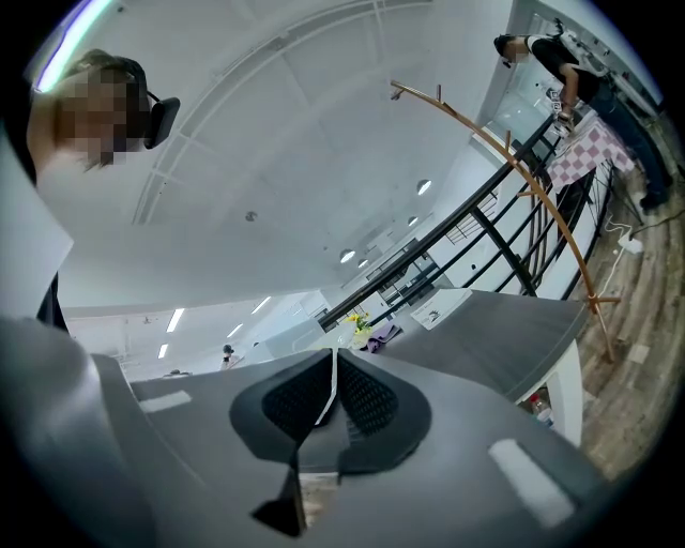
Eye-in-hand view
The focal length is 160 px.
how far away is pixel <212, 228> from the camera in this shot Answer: approx. 2.47 meters
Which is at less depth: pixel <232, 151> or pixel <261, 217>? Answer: pixel <232, 151>
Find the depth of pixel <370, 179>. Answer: approx. 3.80 meters
